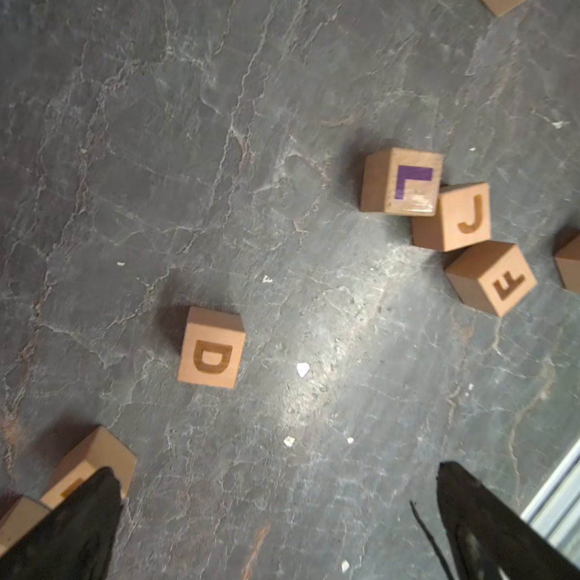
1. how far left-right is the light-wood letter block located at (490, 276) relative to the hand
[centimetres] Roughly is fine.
right by 12
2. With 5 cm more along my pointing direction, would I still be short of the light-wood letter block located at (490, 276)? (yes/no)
Yes
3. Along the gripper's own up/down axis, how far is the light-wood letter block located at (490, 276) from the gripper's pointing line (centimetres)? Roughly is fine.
up by 1
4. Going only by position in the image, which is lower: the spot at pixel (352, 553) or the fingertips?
The spot at pixel (352, 553)
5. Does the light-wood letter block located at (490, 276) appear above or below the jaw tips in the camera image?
Above
